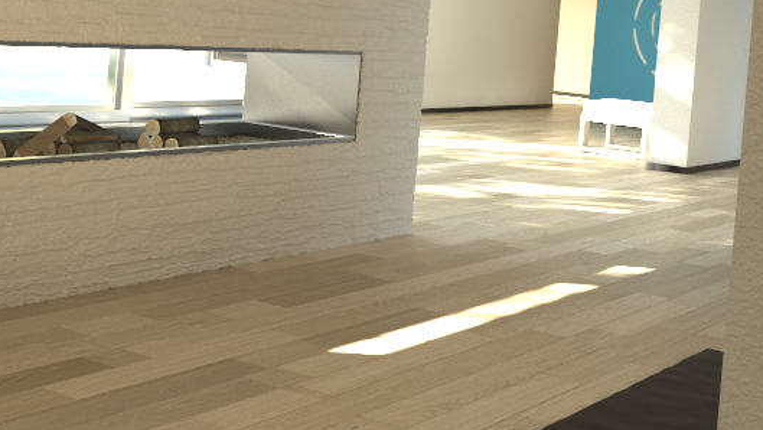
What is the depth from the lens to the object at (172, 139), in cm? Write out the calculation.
Edges: (144, 143), (200, 136)
Actual span across the view: about 23.5 cm
Apparent span = sqrt((200 - 144)^2 + (143 - 136)^2) = 56 px
Focal length: about 1280 px
Depth = focal length * actual span / apparent span = 1280 * 23.5 / 56 = 537.1 cm
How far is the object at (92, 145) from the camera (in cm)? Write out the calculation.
Edges: (56, 144), (120, 140)
Actual span across the view: about 24.2 cm
Apparent span = sqrt((120 - 56)^2 + (144 - 140)^2) = 64 px
Depth = focal length * actual span / apparent span = 1280 * 24.2 / 64 = 484.0 cm
